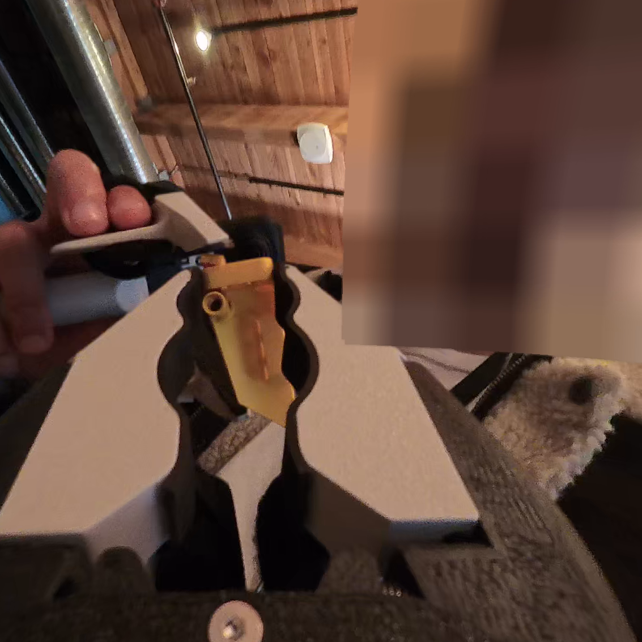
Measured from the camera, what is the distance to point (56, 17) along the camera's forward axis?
2.90 metres

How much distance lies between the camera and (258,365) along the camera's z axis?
0.482 ft

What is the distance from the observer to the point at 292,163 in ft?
12.27

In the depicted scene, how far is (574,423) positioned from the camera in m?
0.24

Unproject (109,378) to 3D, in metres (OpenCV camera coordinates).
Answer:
(-0.042, 0.011, 0.084)

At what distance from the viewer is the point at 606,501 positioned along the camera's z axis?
0.793ft

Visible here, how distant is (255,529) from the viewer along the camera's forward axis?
11.27 inches

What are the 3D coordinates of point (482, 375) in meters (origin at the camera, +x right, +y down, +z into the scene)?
(0.102, 0.036, 0.326)

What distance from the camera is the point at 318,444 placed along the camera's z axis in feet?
0.26

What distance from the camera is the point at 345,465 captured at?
7.5 centimetres

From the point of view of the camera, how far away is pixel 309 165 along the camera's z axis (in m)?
3.65
